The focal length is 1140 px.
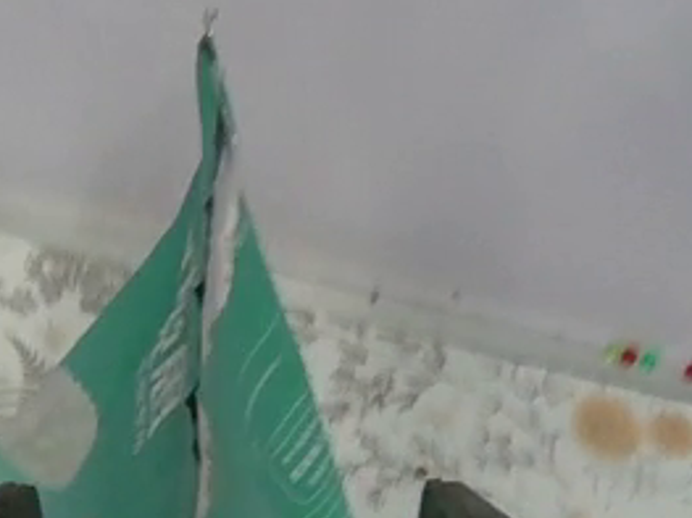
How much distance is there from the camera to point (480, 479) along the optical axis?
0.632m

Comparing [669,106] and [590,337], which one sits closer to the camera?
[669,106]

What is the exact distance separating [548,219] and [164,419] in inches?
14.96

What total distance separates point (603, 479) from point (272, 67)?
298 mm

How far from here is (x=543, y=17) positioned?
0.502 m

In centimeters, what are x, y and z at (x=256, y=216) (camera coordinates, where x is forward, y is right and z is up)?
(65.0, -5.2, 2.3)

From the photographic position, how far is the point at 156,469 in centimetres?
26.9

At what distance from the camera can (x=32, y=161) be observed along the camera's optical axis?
635 mm

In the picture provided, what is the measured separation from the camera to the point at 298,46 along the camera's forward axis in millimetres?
533

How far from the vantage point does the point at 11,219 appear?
65.5 centimetres

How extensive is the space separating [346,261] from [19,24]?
0.762ft

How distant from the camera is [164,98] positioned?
22.65 inches

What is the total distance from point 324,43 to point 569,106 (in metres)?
0.117

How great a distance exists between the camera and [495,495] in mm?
628

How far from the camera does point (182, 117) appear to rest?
0.586 meters

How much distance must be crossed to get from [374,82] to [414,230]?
120 mm

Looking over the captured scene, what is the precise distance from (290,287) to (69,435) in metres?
0.344

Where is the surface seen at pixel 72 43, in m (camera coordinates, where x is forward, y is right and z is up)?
(0.548, -0.133, 0.103)

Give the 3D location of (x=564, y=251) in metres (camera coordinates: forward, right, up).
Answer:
(0.643, 0.118, 0.003)
